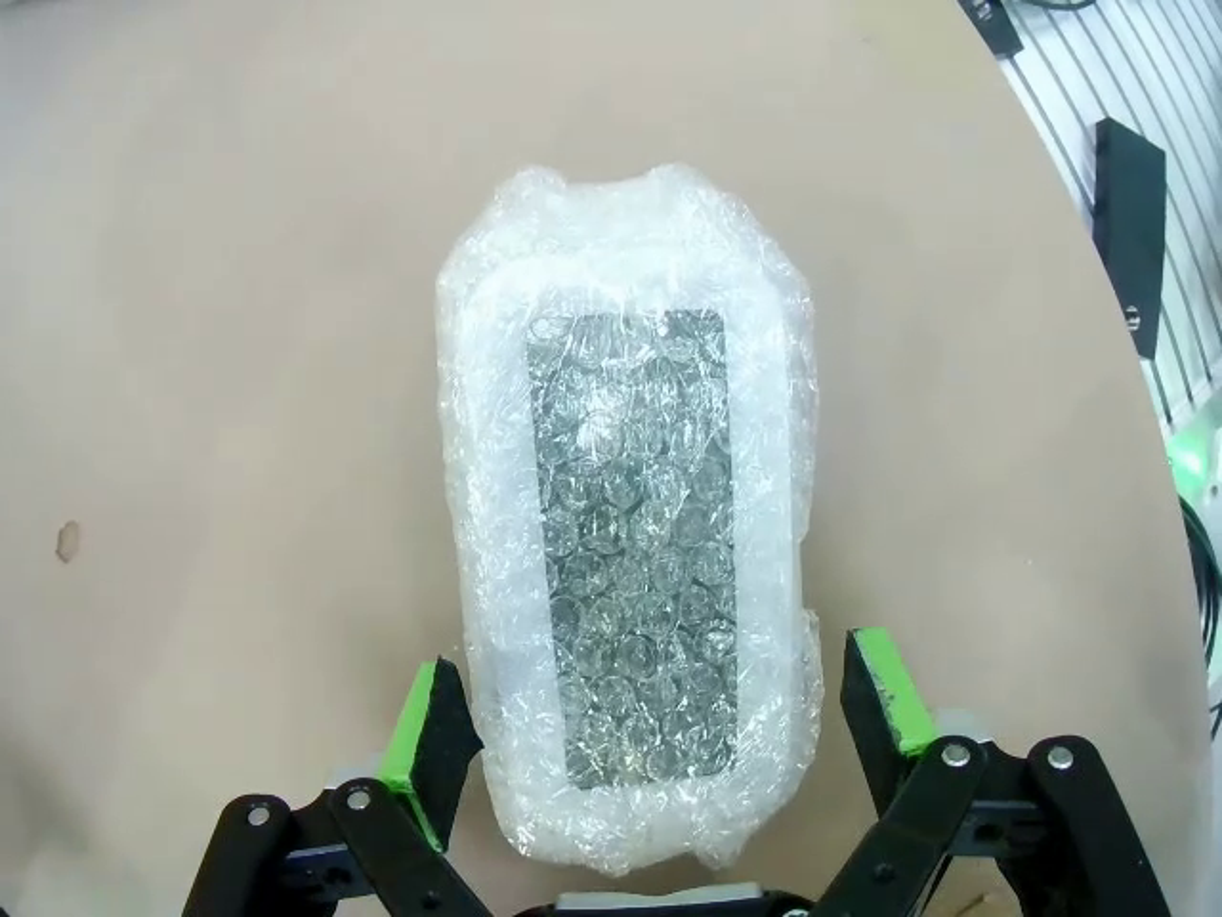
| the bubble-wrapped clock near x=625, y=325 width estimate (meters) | 0.077 |
